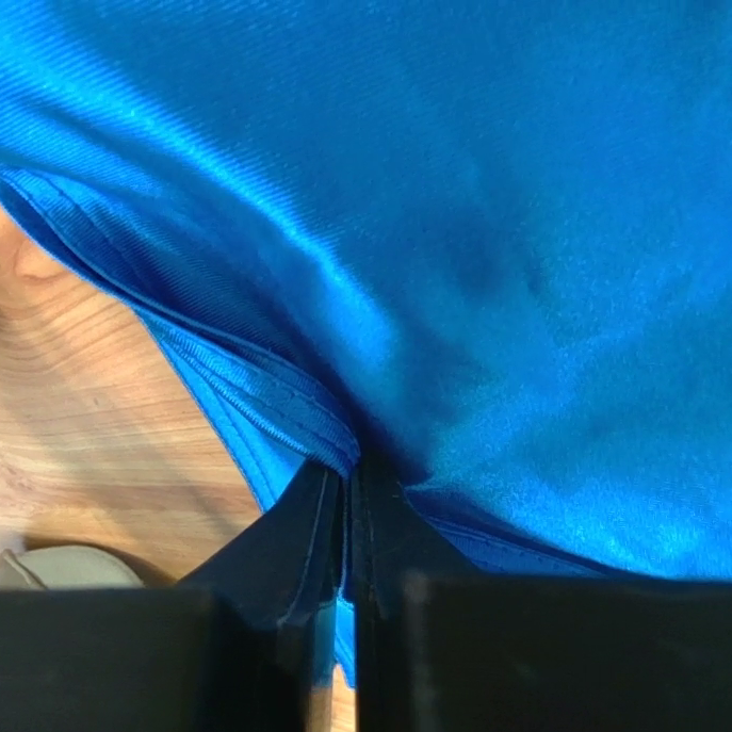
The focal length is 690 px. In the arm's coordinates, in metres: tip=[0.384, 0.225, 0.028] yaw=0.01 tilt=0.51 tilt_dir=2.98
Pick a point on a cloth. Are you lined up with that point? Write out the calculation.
Cloth: at (582, 248)
Going straight down, the gripper lands at: (366, 424)
Offset right in the image ≈ 0.037 m
Offset up in the image ≈ 0.059 m
Image right, in the arm's axes = (cos(yaw), sin(yaw)) = (cos(0.01), sin(0.01)) = (1.000, 0.010)
Image up, in the arm's axes = (-sin(yaw), cos(yaw)) = (-0.010, 1.000)
Move = offset right × image right + offset up × image up = 0.037 × (1.000, 0.010) + 0.059 × (-0.010, 1.000) = (0.036, 0.059) m
New position = tip + move = (0.384, 0.225) + (0.036, 0.059) = (0.420, 0.284) m
Length of the move = √(0.036² + 0.059²) = 0.069 m
Lined up (within 0.02 m)? 0.069 ≥ 0.02, so no
